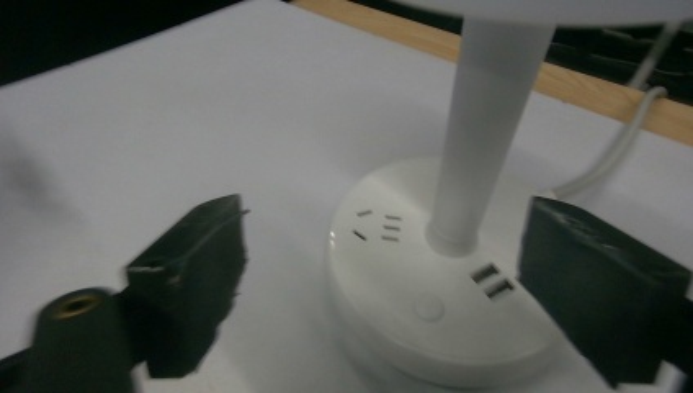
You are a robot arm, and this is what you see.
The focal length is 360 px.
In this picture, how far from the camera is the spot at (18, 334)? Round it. 17 centimetres.
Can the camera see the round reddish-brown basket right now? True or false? False.
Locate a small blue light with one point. No small blue light in this image.
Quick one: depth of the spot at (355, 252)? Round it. 16 centimetres.
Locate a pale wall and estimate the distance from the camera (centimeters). Not found.
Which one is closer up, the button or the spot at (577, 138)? The button.
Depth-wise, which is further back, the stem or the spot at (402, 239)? The spot at (402, 239).
